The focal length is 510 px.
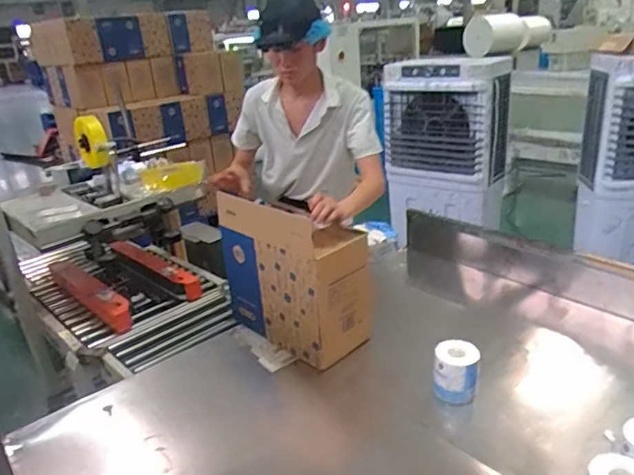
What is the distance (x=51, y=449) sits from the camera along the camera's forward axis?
1.284 m

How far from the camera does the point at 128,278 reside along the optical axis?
2.220 meters

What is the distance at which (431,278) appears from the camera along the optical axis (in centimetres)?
208.1

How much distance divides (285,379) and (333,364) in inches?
5.37

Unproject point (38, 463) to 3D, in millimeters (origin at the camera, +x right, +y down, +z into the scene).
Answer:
(-685, 558, 1264)

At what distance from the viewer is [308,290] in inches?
50.85

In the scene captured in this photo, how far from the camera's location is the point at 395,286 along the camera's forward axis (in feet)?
6.824

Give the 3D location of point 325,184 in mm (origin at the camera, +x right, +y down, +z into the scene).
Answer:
(29, -178, 1733)

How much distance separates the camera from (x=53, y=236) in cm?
170.3

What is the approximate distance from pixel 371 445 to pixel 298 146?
0.906m

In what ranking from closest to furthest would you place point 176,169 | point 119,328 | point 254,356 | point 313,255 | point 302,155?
point 313,255, point 254,356, point 302,155, point 119,328, point 176,169

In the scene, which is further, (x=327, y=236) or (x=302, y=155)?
(x=302, y=155)

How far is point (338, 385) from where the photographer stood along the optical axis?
4.478 feet

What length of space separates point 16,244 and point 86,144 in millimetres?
671

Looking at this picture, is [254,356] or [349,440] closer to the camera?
[349,440]

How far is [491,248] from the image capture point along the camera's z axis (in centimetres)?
203.5

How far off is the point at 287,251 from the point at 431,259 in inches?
37.58

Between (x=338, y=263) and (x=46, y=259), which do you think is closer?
(x=338, y=263)

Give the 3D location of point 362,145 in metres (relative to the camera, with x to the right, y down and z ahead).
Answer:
(0.141, -0.287, 1.603)

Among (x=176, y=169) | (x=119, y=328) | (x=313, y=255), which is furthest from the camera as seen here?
(x=176, y=169)

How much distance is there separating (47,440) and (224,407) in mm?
447

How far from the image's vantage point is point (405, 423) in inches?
50.43

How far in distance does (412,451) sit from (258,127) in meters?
1.085
